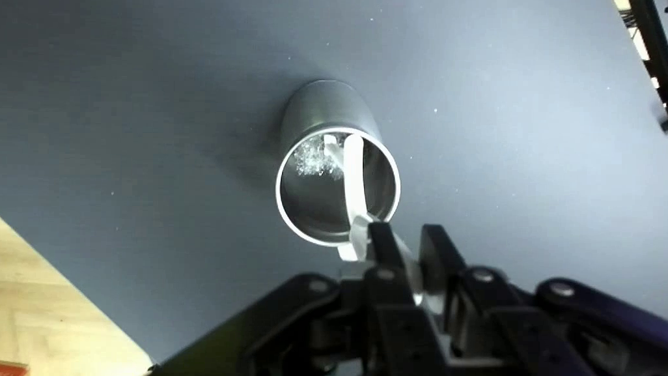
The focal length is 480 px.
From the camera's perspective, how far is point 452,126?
1.814 ft

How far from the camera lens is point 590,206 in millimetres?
596

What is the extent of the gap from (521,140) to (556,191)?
0.274 ft

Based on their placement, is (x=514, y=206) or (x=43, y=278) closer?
(x=514, y=206)

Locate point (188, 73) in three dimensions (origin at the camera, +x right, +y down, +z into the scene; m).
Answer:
(-0.158, -0.124, 0.518)

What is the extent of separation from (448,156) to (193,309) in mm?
376

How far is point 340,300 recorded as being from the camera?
0.12 m

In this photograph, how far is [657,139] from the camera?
57.2 centimetres

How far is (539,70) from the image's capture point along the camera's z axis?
1.765 ft

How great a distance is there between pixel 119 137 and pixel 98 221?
110mm

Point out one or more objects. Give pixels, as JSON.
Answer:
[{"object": "bottle brush", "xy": [353, 182]}, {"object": "flask", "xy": [328, 107]}]

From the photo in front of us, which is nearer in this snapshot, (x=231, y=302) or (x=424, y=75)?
(x=424, y=75)

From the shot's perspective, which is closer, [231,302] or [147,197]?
[147,197]

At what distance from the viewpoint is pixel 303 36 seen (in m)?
0.51

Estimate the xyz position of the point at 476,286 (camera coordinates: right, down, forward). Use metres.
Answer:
(0.037, 0.026, 0.124)

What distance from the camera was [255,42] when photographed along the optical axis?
0.51 m

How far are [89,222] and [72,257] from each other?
5.4 cm

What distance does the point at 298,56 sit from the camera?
20.40 inches
